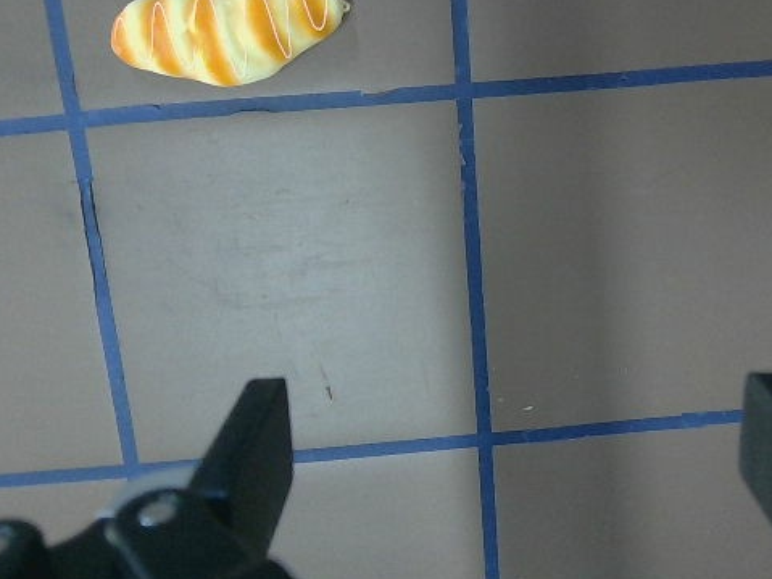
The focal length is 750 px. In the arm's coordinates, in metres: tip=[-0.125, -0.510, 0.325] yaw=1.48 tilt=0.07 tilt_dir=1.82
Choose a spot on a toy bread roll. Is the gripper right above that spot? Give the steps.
Toy bread roll: pixel (226, 26)
Going straight down, the gripper lands at: (458, 177)
Error right in the picture ≈ -0.130 m
Error up in the picture ≈ 0.093 m
Picture right, in the arm's axes = (cos(yaw), sin(yaw)) = (cos(1.48), sin(1.48)) = (0.091, 0.996)
Picture up, in the arm's axes = (-sin(yaw), cos(yaw)) = (-0.996, 0.091)
Move = error right × picture right + error up × picture up = -0.130 × (0.091, 0.996) + 0.093 × (-0.996, 0.091) = (-0.104, -0.121) m
New position = tip + move = (-0.125, -0.510) + (-0.104, -0.121) = (-0.229, -0.631) m
Length of the move = √((-0.104)² + (-0.121)²) = 0.160 m
Lined up (within 0.02 m)? 0.160 ≥ 0.02, so no
